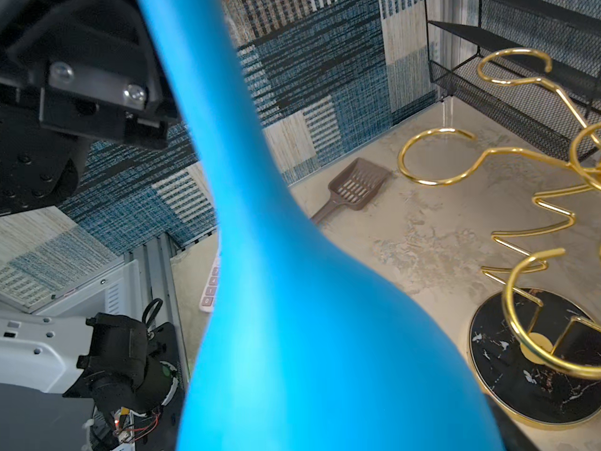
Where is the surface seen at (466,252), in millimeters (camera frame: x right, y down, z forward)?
(258, 40, 461)

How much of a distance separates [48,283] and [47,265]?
4.4 cm

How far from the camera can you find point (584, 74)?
42.8cm

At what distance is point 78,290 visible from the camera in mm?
713

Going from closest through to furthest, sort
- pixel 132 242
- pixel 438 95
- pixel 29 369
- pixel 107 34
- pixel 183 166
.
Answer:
pixel 107 34 < pixel 29 369 < pixel 183 166 < pixel 132 242 < pixel 438 95

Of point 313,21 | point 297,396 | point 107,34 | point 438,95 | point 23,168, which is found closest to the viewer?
point 297,396

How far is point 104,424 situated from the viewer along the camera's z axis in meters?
0.485

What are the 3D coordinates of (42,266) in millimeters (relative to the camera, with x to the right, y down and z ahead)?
(-475, 75, 688)

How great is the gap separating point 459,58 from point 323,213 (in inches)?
17.96

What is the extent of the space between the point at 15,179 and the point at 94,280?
557 mm

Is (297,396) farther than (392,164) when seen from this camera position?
No

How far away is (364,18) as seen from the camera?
2.019 ft

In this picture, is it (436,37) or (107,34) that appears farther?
(436,37)

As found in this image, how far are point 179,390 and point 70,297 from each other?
359 millimetres

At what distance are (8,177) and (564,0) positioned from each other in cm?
68.8

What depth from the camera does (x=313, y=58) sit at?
62.8 cm

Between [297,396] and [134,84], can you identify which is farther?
[134,84]

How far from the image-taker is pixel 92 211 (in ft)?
2.167

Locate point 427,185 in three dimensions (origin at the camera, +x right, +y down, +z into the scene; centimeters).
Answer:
(23.2, -6.8, 55.2)

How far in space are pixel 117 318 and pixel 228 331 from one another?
0.443 m

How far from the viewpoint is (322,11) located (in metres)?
0.585

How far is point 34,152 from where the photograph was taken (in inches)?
8.47

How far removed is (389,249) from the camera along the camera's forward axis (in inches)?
20.20
